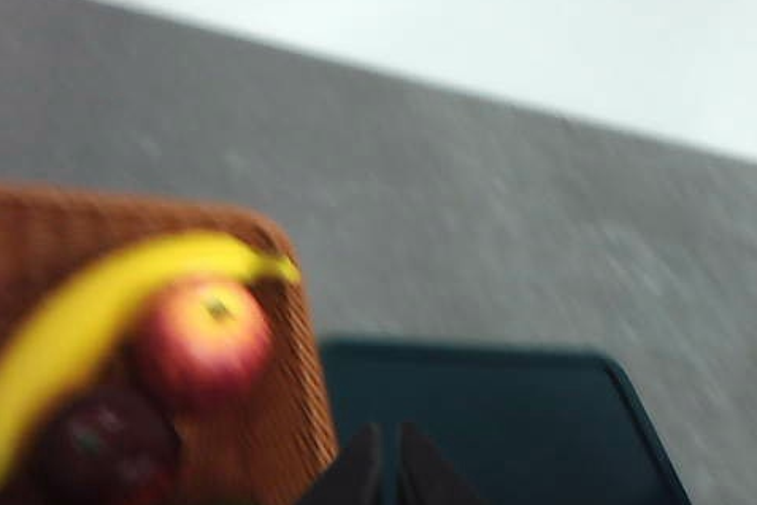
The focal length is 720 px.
- Edge to edge, how wide is the red-orange apple near (203, 337)?
- About 6.9 centimetres
- how wide would u say the dark red fruit near (108, 453) is
- About 5.9 centimetres
- Estimate how far the red-orange apple near (203, 337) lies from the dark red fruit near (108, 453) in the physical scene.
- About 7.4 centimetres
- How far does the banana near (57, 348) lie from the point of view of this shot?
- About 35.2 centimetres
